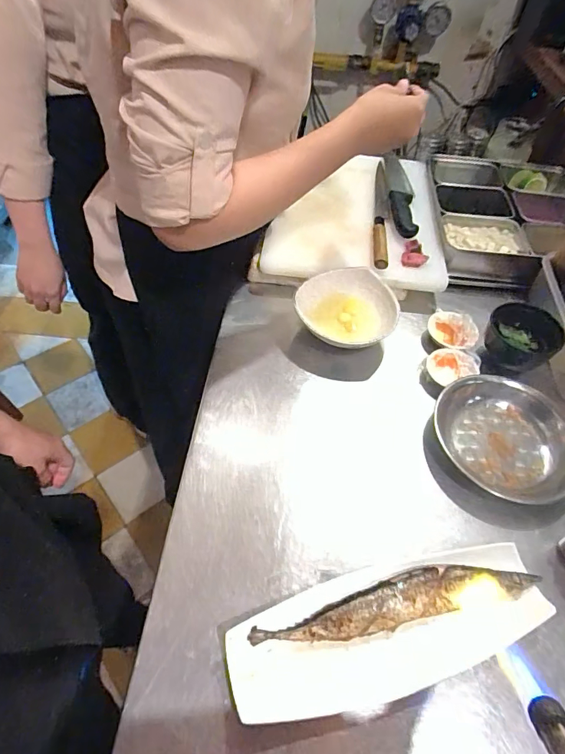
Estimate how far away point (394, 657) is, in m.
0.380
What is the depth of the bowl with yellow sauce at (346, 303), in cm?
63.1
